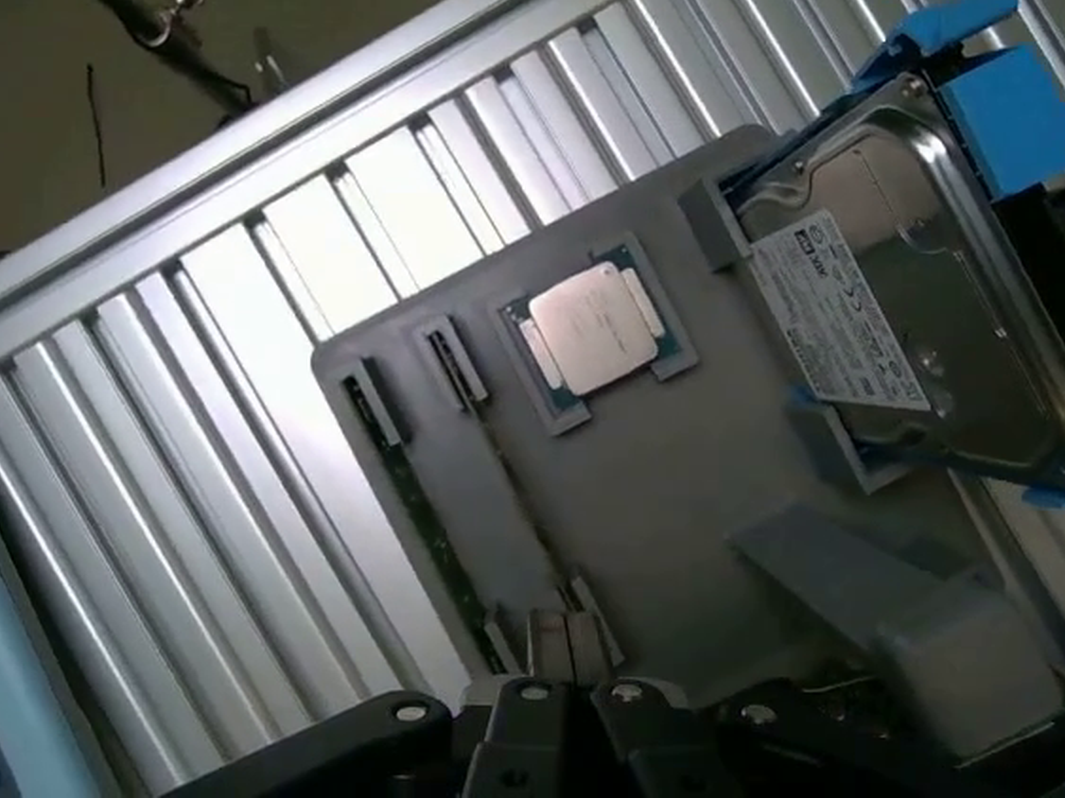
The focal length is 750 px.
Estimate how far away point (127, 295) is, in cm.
30.6
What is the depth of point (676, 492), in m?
0.296
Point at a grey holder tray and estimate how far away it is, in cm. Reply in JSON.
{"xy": [659, 496], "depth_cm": 29.6}
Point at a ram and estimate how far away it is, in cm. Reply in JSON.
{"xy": [437, 555], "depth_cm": 27.5}
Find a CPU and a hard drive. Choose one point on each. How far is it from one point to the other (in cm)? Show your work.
CPU: pixel (593, 324), depth ≈ 28.4 cm
Hard drive: pixel (886, 335), depth ≈ 20.3 cm
Difference across the image ≈ 7.1 cm
Depth difference = 28.4 - 20.3 = 8.1 cm
Straight-line distance = √(difference across the image² + depth difference²) = √(7.1² + 8.1²) = 10.8 cm
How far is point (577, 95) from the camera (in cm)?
30.6
